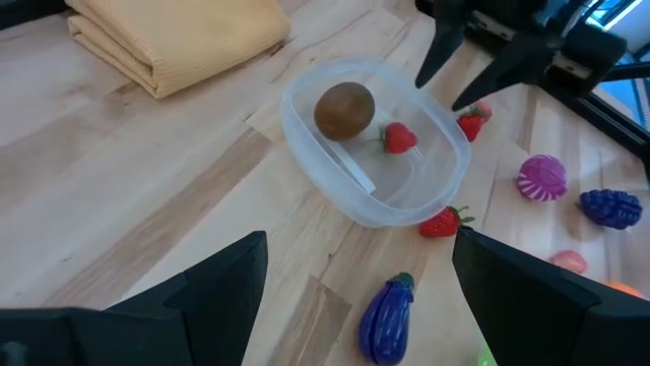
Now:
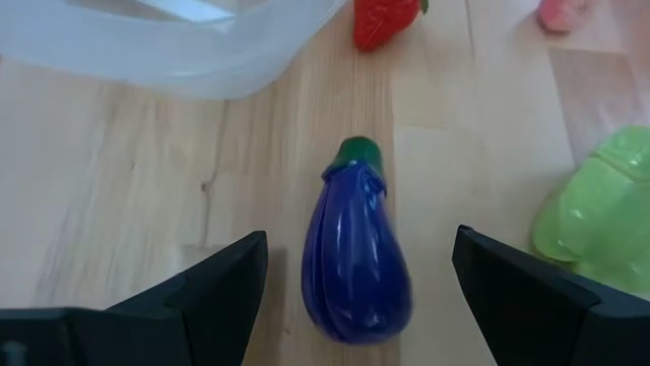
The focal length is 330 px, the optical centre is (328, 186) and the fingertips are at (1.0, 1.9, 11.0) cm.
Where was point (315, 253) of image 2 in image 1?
[373, 317]
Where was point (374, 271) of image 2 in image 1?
[394, 342]
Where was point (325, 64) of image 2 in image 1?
[402, 232]
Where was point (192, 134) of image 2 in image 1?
[333, 229]
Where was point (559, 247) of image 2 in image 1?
out of view
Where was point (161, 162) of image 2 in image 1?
[316, 233]
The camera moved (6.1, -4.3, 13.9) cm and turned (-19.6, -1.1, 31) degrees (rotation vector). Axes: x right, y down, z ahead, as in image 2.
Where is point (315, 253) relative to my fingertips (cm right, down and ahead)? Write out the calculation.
Same point in image 1: (373, 317)
Lens distortion: small
Without the rotation = (373, 317) rotated by (19.6, 1.1, -31) degrees = (405, 163)
Parallax in x = 405 - 315 = 90 px
Pixels from centre = 405 - 328 = 77 px
Depth = (focal length * move right - pixels from centre * move ahead) / parallax = (330 * 6.1 - 77 * 13.9) / 90 = (2013 - 1070.3) / 90 = 942.7 / 90 = 10.5 cm
Right of the camera = (x - centre x) * depth / focal length = (315 - 328) * 10.5 / 330 = -0.4 cm
Down from the camera = (y - centre y) * depth / focal length = (253 - 186) * 10.5 / 330 = 2.1 cm
Offset = (right, down, depth) - fingertips = (-0.4, 2.1, 10.5) - (1.0, 1.9, 11.0) = (-1.4, 0.2, -0.5) cm
If I closed now, would that point be between the fingertips? yes
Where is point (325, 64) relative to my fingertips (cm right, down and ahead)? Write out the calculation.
Same point in image 1: (402, 232)
Lens distortion: small
Without the rotation = (402, 232) rotated by (19.6, 1.1, -31) degrees = (394, 75)
Parallax in x = 394 - 325 = 69 px
Pixels from centre = 394 - 328 = 66 px
Depth = (focal length * move right - pixels from centre * move ahead) / parallax = (330 * 6.1 - 66 * 13.9) / 69 = (2013 - 917.4) / 69 = 1095.6 / 69 = 15.9 cm
Right of the camera = (x - centre x) * depth / focal length = (325 - 328) * 15.9 / 330 = -0.1 cm
Down from the camera = (y - centre y) * depth / focal length = (64 - 186) * 15.9 / 330 = -5.9 cm
Offset = (right, down, depth) - fingertips = (-0.1, -5.9, 15.9) - (1.0, 1.9, 11.0) = (-1.1, -7.8, 4.9) cm
If I closed now, would that point be between the fingertips? no
